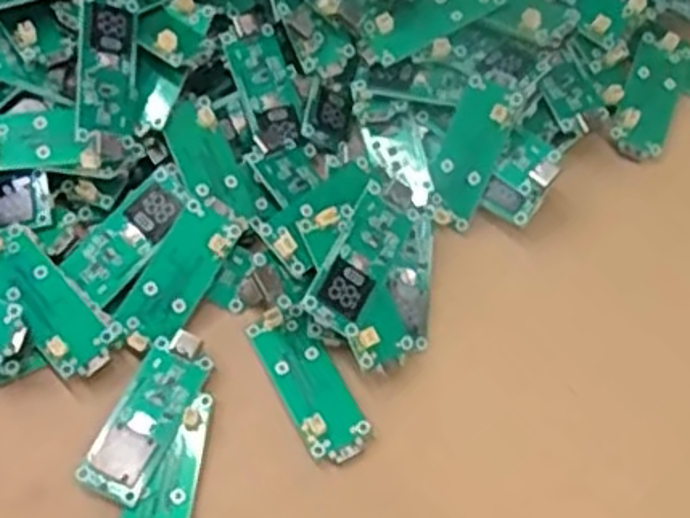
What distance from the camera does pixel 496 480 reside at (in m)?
0.276

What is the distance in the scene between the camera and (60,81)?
305mm

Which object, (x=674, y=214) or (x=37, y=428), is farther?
(x=674, y=214)

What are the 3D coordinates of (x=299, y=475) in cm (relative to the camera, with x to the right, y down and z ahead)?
(-1.3, 6.2, 27.6)

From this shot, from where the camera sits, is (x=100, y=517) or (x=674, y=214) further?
(x=674, y=214)

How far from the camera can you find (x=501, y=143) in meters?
0.307

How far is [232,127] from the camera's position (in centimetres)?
31.7

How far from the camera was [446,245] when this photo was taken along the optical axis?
0.311 metres

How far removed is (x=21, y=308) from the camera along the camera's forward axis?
0.281 meters

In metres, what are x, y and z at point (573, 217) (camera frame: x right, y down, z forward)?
(0.076, -0.014, 0.320)

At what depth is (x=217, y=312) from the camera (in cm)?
29.9

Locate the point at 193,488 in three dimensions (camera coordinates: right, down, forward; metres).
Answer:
(-0.043, 0.065, 0.273)

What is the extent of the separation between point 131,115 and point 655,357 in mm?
180

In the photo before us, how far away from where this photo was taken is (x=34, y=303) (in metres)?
0.286

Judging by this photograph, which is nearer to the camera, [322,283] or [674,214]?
[322,283]

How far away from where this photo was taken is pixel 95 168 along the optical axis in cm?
29.9

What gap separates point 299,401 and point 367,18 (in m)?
0.130

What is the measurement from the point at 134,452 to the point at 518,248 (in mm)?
137

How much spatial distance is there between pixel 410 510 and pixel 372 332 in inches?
2.03

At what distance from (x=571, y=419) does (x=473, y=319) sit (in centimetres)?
4.2

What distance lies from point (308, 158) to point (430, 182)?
4.1cm
